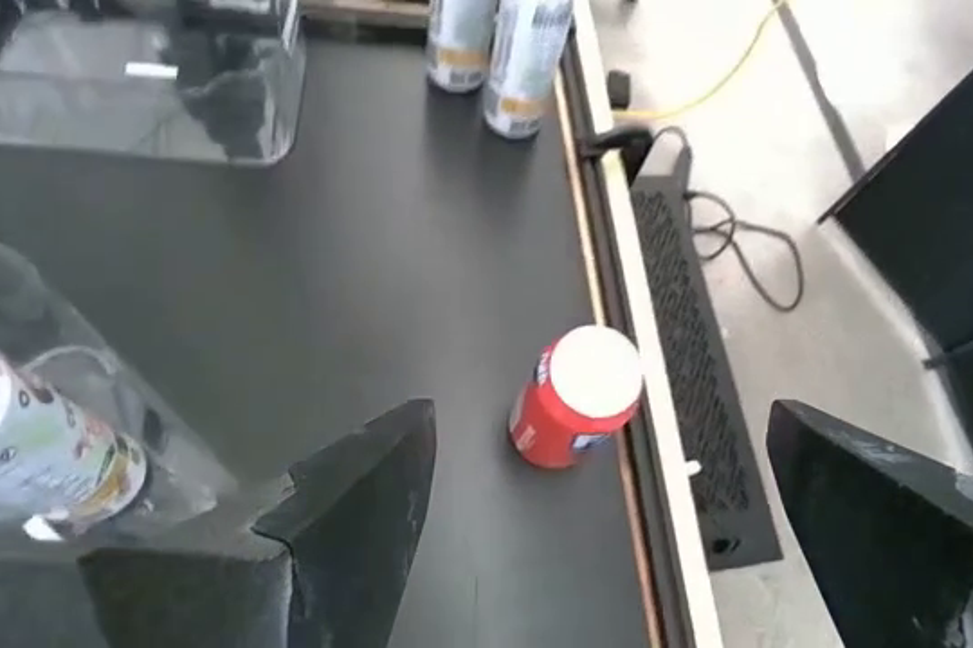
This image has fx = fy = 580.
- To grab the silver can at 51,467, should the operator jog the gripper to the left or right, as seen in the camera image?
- left
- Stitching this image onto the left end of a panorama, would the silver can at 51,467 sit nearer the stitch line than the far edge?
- no
